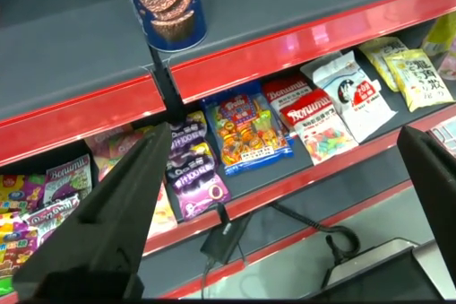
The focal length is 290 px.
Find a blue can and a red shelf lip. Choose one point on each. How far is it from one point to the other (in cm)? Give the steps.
Blue can: at (167, 0), depth ≈ 25.3 cm
Red shelf lip: at (15, 138), depth ≈ 27.5 cm
Gap in the image plane ≈ 19.2 cm
Depth gap = 27.5 − 25.3 = 2.2 cm
Distance = √(gap in the image plane² + depth gap²) = √(19.2² + 2.2²) = 19.3 cm
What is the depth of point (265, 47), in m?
0.31
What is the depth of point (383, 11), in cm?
34.1
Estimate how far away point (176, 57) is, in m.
0.29
